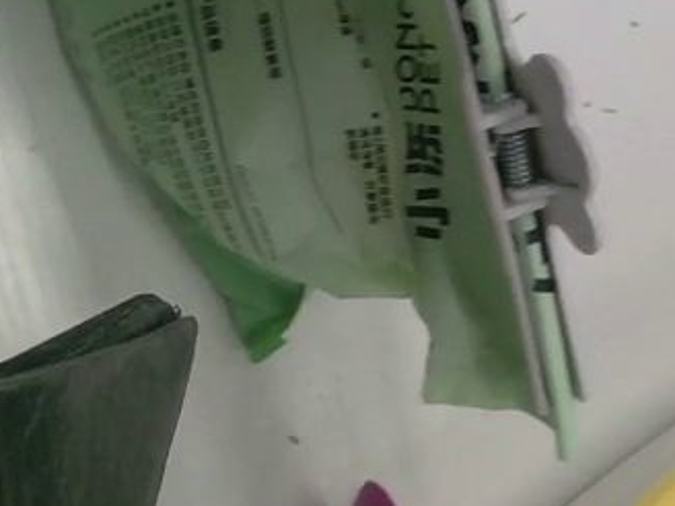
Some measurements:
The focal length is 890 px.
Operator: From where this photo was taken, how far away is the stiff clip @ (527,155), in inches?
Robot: 7.6
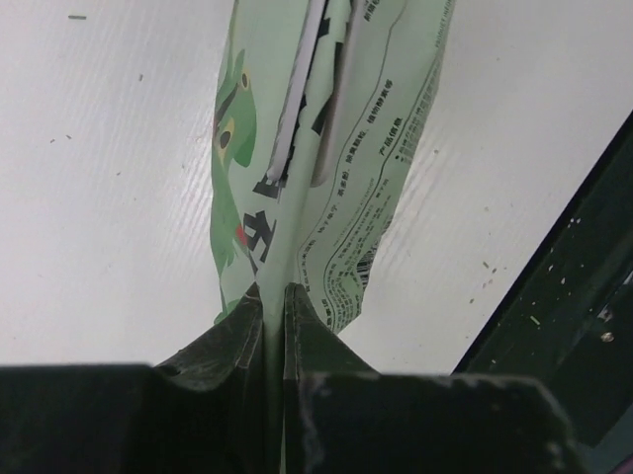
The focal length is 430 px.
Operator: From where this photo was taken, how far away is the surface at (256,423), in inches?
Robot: 3.2
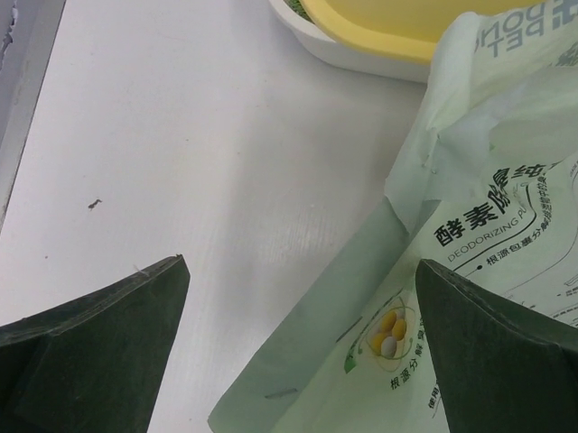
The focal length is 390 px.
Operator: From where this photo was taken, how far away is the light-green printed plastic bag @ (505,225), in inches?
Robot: 6.0
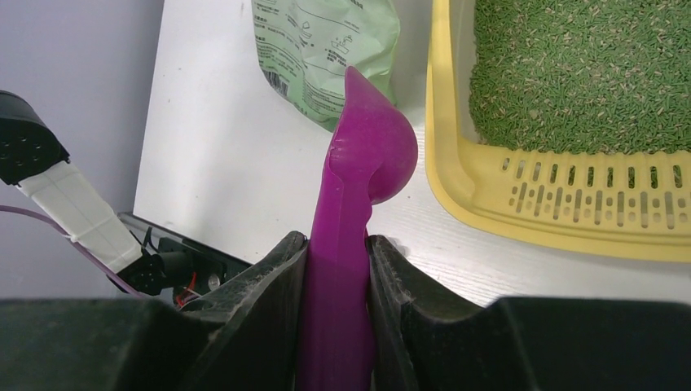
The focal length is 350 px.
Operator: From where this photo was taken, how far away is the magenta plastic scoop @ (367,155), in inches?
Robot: 6.4
